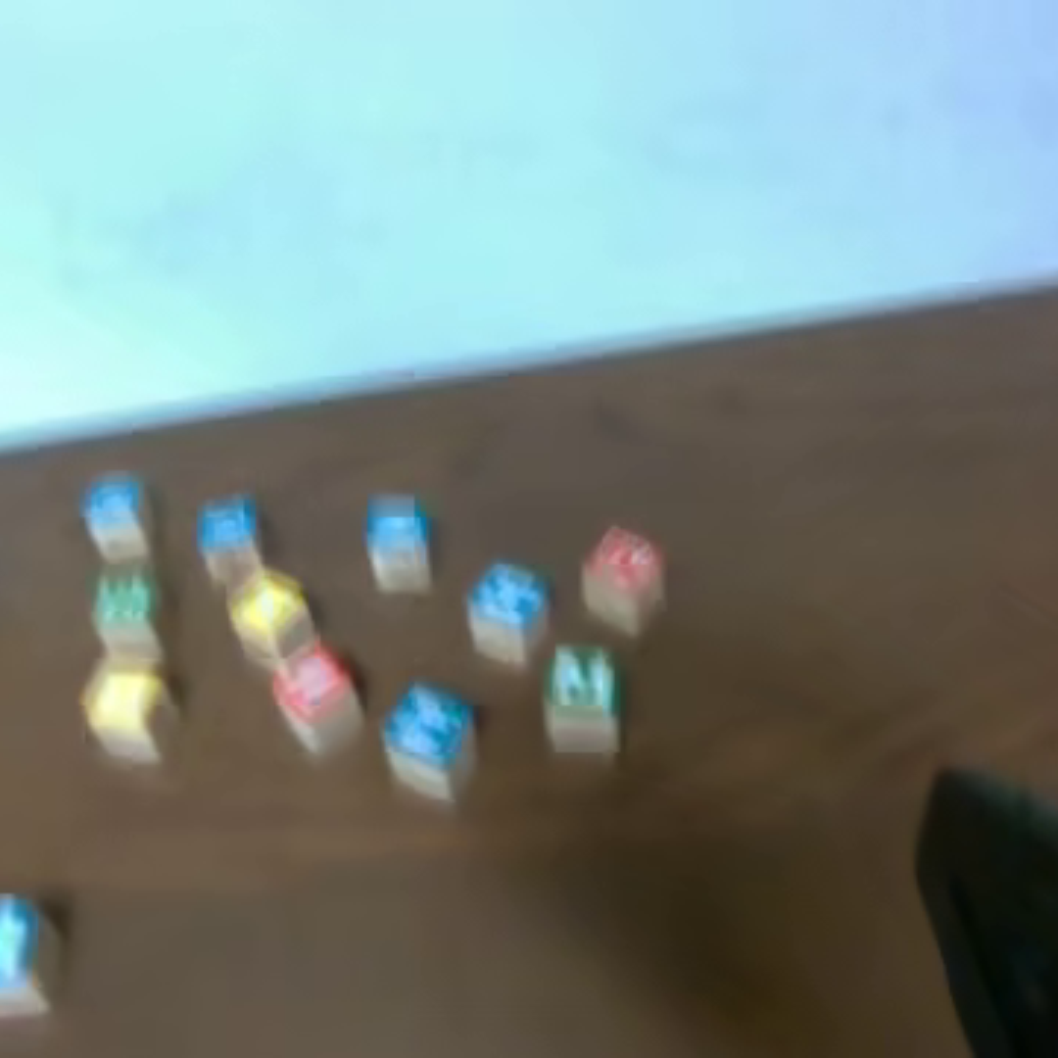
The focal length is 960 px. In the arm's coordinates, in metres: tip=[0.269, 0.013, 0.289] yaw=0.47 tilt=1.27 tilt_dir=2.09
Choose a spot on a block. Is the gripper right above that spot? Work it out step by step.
Block: pixel (430, 721)
Where the gripper would land: below the picture
Gap right in the picture ≈ -0.027 m
Gap up in the picture ≈ 0.209 m
Picture right, in the arm's axes = (cos(yaw), sin(yaw)) = (cos(0.47), sin(0.47)) = (0.892, 0.453)
Picture up, in the arm's axes = (-sin(yaw), cos(yaw)) = (-0.453, 0.892)
Move = gap right * picture right + gap up * picture up = -0.027 * (0.892, 0.453) + 0.209 * (-0.453, 0.892) = (-0.119, 0.174) m
Goal = tip + move = (0.269, 0.013) + (-0.119, 0.174) = (0.150, 0.187) m
Length of the move = sqrt((-0.119)^2 + 0.174^2) = 0.211 m
Lined up (within 0.02 m)? 0.211 >= 0.02, so no
